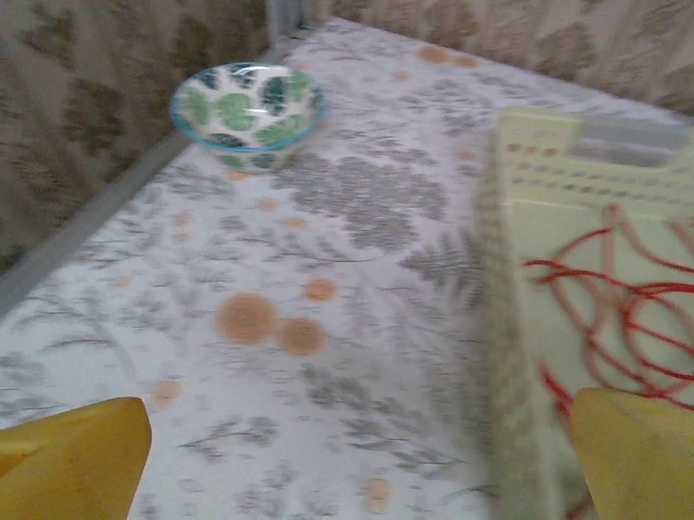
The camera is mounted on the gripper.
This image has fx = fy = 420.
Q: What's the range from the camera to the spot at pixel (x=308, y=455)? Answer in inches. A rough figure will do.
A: That's 9 inches.
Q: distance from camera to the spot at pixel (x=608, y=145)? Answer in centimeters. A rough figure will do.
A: The depth is 32 centimeters.
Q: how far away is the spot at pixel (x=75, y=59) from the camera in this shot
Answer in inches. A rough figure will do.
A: Depth: 13 inches.
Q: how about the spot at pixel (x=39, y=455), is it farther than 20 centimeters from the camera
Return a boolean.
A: false
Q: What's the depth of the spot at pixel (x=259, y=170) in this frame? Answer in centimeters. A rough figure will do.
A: The camera is 35 centimeters from the spot at pixel (x=259, y=170).
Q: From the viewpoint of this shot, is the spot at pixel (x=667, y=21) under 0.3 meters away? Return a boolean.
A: false
